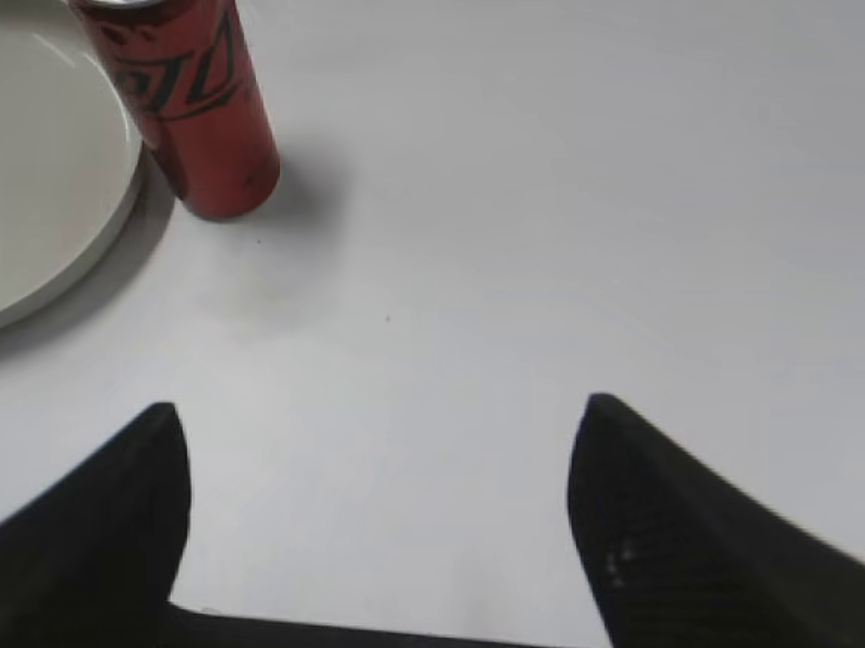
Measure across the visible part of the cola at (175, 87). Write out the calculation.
Actual size ≈ 5.4 cm
Opposite edges: (124, 102), (252, 67)
Size in pixels = √((252 − 124)² + (102 − 67)²) = 133 px
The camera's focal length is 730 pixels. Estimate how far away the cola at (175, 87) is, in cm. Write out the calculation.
Distance = focal length × actual size / size in pixels = 730 × 5.4 / 133 = 29.6 cm
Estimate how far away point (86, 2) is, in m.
0.25
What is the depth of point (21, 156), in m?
0.38
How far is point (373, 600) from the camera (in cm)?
29.9
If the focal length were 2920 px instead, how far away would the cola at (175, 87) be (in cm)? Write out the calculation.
Distance = focal length × actual size / size in pixels = 2920 × 5.4 / 133 = 118.6 cm
